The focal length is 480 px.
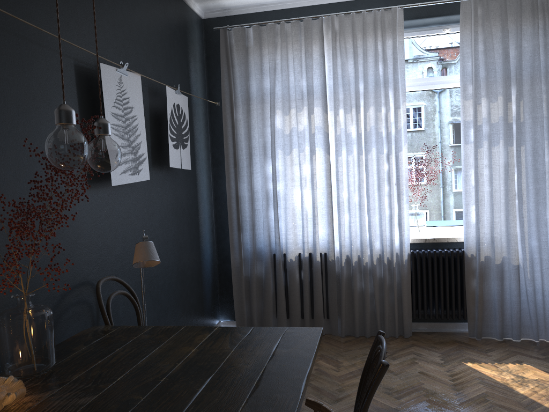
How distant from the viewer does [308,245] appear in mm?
4252

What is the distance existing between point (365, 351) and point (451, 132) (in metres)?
2.09

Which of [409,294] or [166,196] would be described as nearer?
[166,196]

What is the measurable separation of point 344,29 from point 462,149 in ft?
4.65

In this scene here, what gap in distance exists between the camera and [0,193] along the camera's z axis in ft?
6.35

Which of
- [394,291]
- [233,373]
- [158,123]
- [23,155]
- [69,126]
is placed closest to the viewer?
[69,126]

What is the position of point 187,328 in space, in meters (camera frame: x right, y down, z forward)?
(-0.40, 0.53, 2.19)

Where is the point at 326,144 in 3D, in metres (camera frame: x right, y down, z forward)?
(0.45, -0.60, 4.11)

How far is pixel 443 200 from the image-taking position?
4339 mm

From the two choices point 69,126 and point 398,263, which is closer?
point 69,126

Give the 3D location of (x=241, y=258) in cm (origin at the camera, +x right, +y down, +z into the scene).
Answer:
(-30, 41, 434)

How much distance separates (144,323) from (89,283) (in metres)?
0.38

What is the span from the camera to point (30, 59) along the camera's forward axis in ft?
7.02

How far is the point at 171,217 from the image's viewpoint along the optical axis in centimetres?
360

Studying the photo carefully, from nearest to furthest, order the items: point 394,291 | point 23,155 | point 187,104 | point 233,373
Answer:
point 233,373, point 23,155, point 187,104, point 394,291

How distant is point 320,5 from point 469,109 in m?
1.59

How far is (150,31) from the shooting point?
3.35m

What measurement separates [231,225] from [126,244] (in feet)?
4.97

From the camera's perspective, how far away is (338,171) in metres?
4.08

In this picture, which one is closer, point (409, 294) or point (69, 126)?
point (69, 126)

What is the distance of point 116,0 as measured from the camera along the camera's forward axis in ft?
9.52

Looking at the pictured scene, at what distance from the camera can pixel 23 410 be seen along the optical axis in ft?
4.66

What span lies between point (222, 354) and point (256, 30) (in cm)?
318
